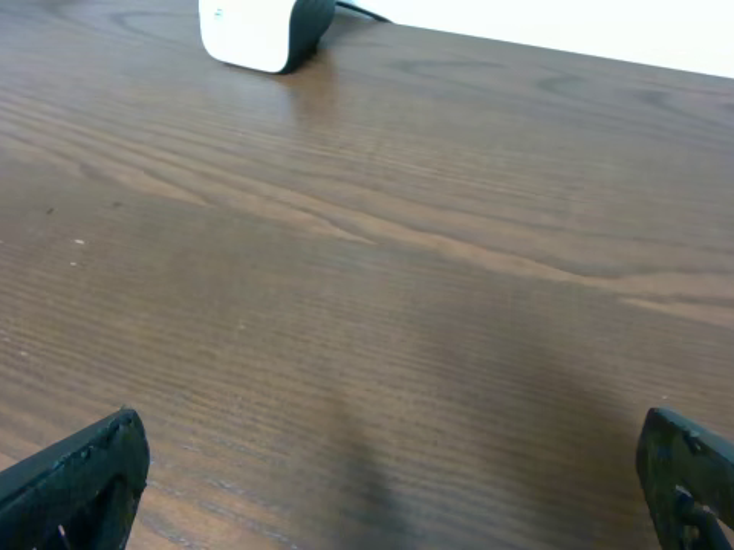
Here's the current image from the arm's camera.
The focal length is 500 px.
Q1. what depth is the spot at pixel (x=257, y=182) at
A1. Approximately 33.0 cm

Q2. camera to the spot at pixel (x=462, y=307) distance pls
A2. Approximately 25.8 cm

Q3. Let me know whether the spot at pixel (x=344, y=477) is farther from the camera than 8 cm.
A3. Yes

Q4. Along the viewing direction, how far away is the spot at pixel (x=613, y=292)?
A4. Approximately 26.7 cm

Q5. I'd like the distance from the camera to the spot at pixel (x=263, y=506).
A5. Approximately 18.8 cm

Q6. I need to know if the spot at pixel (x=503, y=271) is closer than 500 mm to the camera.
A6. Yes

